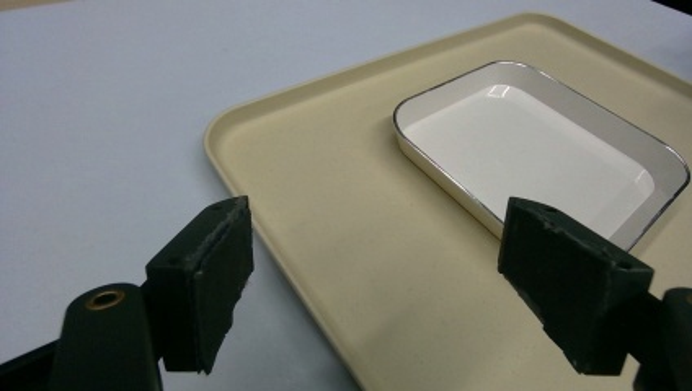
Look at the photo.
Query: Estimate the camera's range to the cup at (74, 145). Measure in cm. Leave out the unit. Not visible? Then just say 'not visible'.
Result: not visible
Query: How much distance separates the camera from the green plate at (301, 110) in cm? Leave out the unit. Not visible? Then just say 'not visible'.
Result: not visible
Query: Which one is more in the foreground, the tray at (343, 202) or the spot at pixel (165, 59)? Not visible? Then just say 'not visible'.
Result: tray at (343, 202)
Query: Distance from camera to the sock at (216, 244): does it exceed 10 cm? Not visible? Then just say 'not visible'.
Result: not visible
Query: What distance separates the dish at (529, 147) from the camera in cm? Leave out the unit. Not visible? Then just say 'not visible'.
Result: 25.7
